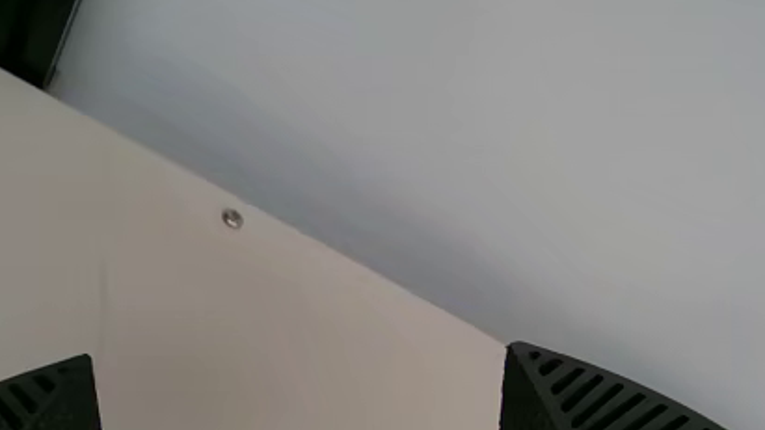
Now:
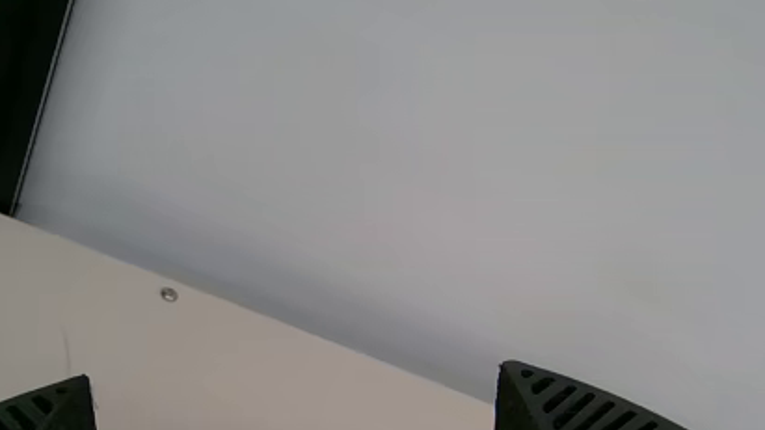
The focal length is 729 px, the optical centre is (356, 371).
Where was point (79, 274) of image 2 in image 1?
[124, 182]
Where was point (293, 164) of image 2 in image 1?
[410, 75]
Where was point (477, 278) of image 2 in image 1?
[596, 245]
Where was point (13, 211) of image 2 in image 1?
[48, 80]
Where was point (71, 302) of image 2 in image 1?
[111, 220]
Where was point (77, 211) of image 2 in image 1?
[127, 90]
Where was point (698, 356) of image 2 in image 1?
out of view
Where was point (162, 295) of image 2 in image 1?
[224, 218]
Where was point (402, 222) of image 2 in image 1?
[527, 167]
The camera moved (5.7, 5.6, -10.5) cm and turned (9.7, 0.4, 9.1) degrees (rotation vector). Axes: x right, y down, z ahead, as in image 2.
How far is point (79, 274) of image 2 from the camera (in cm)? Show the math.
Same point in image 1: (124, 182)
Lens distortion: small
Corrected for the turn = (124, 182) rotated by (-9.7, -0.4, -9.1) degrees = (107, 347)
Shift in y = 347 − 274 = 73 px
Pixels from centre = 347 − 371 = -24 px
Depth = (focal length × move down − pixels from centre × move ahead) / shift = (729 × 5.6 − (-24) × (-10.5)) / 73 = (4082.4 − 252) / 73 = 3830.4 / 73 = 52.5 cm
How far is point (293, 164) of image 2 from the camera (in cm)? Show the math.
Same point in image 1: (410, 75)
Lens distortion: small
Corrected for the turn = (410, 75) rotated by (-9.7, -0.4, -9.1) degrees = (367, 206)
Shift in x = 367 − 293 = 74 px
Pixels from centre = 367 − 356 = 11 px
Depth = (focal length × move right − pixels from centre × move ahead) / shift = (729 × 5.7 − 11 × (-10.5)) / 74 = (4155.3 − (-115.5)) / 74 = 4270.8 / 74 = 57.7 cm
